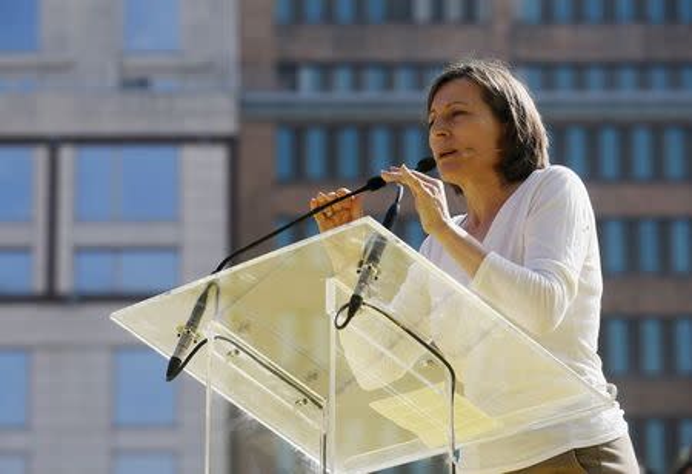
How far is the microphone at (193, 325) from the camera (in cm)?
275.2
